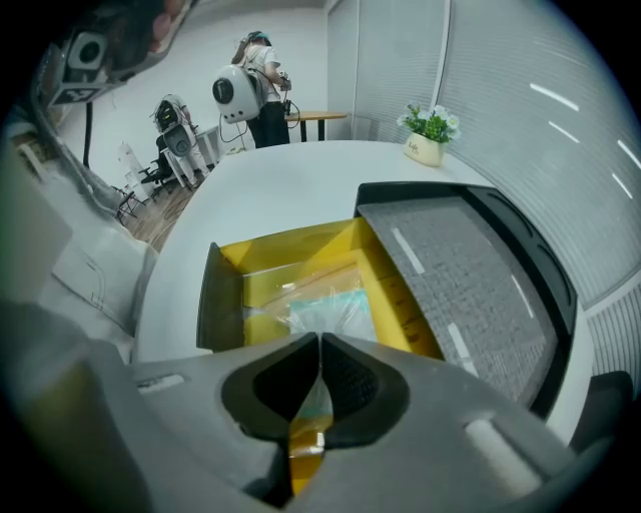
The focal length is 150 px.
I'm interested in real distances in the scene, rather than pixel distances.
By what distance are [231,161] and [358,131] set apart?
1.693m

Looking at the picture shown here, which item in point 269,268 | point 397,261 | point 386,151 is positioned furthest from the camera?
point 386,151

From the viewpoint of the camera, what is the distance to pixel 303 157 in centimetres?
35.9

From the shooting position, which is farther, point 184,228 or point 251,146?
point 251,146

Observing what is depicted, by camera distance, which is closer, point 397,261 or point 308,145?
point 397,261

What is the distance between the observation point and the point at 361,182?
27.1cm

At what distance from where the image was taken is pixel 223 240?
0.602 feet

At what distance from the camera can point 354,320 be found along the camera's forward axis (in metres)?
0.126

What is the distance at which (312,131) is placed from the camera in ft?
7.738

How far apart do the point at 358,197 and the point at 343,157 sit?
0.325 meters

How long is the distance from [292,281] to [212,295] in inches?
2.79

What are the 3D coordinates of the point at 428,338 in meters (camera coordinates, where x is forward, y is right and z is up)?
(0.104, 0.092, -0.069)

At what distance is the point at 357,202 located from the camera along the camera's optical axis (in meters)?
0.118

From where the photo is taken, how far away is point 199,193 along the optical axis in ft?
0.896

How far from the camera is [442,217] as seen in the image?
0.113 meters

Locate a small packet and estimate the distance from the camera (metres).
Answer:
[328, 313], 0.128 metres

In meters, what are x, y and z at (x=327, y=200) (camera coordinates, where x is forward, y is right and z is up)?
(0.232, 0.011, 0.089)

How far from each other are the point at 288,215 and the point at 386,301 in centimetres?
16.5
